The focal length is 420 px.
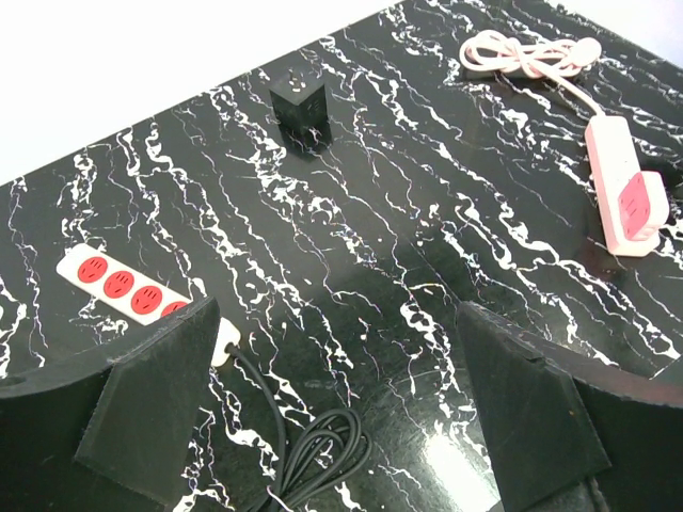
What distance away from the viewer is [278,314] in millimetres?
476

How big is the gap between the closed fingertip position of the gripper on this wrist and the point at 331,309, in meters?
0.326

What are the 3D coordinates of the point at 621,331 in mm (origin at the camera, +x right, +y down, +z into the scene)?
(291, 75, 431)

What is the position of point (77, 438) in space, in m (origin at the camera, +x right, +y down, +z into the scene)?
(-0.046, 0.031, 0.071)

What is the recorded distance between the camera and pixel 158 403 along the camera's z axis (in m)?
0.102

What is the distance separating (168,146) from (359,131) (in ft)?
0.958

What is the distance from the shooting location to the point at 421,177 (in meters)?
0.557

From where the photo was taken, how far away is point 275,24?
0.679m

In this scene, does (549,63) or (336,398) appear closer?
(336,398)

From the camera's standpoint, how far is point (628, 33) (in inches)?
26.29

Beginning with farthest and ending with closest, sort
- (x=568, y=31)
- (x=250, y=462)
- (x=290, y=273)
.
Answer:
(x=568, y=31) > (x=290, y=273) > (x=250, y=462)

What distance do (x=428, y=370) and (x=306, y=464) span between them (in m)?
0.151

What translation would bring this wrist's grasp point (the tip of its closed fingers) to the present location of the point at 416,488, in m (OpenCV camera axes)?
(0.069, 0.189, 0.228)

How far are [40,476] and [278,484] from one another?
344mm

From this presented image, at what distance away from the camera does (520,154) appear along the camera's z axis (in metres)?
0.562

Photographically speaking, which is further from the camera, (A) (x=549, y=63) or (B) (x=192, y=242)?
(A) (x=549, y=63)

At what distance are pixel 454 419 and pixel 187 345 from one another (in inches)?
13.68

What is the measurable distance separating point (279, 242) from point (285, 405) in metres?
0.199

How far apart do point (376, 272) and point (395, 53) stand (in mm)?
417

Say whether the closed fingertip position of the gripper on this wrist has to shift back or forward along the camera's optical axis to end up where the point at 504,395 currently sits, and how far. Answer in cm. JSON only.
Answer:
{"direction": "back", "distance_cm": 4.0}

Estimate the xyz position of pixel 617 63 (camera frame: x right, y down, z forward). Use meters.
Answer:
(0.423, -0.303, 0.634)

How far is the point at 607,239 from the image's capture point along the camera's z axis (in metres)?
0.478

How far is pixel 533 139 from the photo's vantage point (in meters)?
0.573

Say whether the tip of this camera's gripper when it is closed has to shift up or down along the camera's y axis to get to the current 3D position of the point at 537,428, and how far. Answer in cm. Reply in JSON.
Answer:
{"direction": "down", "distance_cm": 1.8}

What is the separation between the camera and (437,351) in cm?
43.8

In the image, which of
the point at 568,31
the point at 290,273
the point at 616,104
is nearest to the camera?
the point at 290,273
